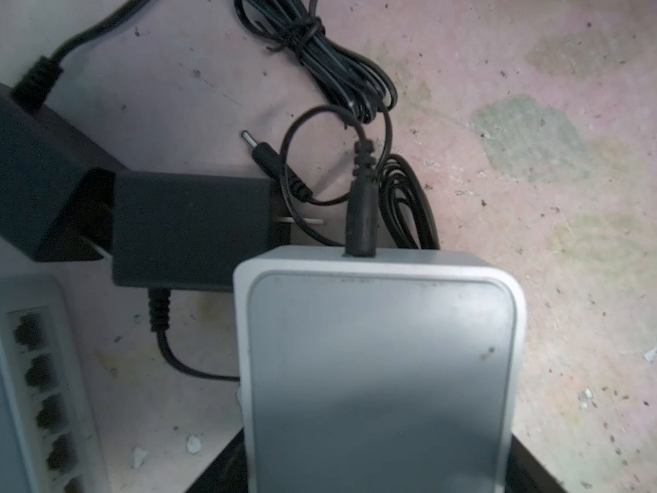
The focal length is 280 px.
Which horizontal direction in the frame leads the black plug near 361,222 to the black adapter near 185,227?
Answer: left
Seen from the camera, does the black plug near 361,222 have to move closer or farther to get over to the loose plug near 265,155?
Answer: farther
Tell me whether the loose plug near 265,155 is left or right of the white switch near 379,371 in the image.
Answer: left
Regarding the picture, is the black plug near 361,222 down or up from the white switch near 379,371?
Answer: up
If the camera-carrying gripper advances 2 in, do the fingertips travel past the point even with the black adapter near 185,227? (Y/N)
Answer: Y
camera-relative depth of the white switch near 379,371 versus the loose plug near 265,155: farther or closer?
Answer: closer
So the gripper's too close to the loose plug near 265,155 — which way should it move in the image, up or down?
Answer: down
